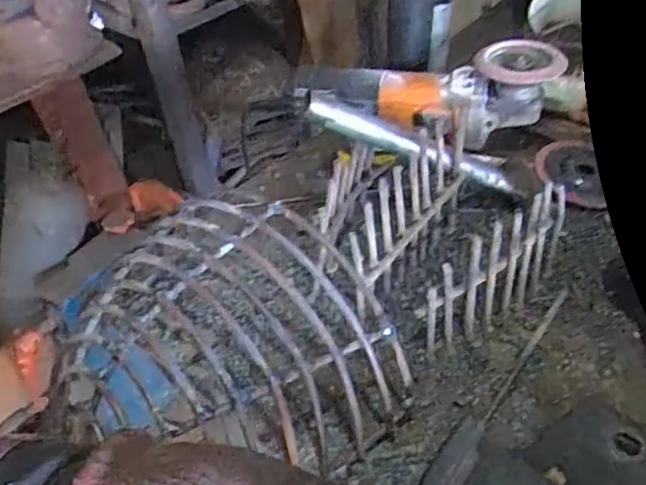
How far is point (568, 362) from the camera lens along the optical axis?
44.7 centimetres

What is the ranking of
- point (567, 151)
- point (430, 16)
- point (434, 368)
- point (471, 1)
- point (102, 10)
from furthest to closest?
point (102, 10), point (471, 1), point (430, 16), point (567, 151), point (434, 368)

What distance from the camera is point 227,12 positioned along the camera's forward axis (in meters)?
1.292

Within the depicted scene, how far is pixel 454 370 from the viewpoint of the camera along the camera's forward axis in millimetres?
447

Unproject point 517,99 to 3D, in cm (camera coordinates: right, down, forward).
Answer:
(18.7, -13.8, 58.9)

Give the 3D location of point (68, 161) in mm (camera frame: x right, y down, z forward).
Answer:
(-522, -166, 1261)

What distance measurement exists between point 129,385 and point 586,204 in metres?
0.423

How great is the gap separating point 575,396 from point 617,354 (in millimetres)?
52

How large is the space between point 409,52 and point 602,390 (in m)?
0.421

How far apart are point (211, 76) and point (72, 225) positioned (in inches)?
19.49

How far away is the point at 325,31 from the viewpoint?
3.943ft

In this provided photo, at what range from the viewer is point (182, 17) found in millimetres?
1263

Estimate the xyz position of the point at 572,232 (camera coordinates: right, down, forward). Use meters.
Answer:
(0.218, -0.008, 0.537)

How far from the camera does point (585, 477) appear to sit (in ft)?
1.171

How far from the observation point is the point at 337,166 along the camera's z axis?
481 millimetres

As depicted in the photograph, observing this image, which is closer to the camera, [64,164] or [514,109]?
[514,109]

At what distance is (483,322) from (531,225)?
0.270ft

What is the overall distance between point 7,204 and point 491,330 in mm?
1117

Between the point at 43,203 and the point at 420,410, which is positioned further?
the point at 43,203

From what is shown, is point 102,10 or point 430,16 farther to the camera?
point 102,10

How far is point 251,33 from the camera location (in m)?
1.376

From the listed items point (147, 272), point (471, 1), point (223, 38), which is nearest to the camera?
point (147, 272)

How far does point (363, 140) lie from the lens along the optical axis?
502 mm
